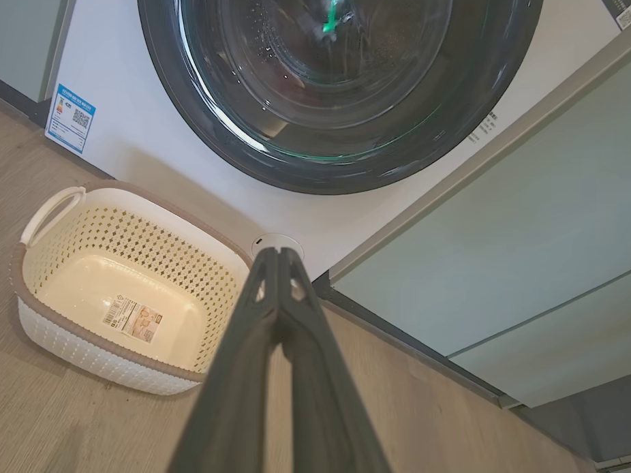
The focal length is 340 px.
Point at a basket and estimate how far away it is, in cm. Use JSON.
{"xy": [127, 274], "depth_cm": 57.5}
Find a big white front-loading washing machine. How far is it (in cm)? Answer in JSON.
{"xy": [285, 100], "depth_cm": 52.2}
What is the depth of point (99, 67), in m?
0.524
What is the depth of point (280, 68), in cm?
50.2
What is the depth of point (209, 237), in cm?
55.2
